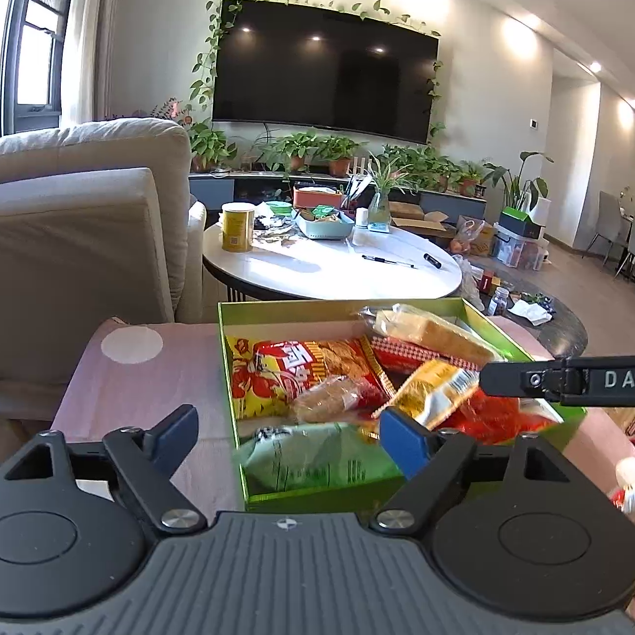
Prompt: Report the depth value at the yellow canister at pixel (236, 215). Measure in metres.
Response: 0.90

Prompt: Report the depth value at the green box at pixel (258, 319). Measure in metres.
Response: 0.34

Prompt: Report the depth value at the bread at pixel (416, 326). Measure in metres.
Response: 0.30

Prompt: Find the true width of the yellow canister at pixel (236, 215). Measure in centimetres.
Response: 8

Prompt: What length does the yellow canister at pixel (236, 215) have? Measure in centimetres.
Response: 13

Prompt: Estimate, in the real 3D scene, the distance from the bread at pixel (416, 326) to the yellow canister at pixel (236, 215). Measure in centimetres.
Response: 70

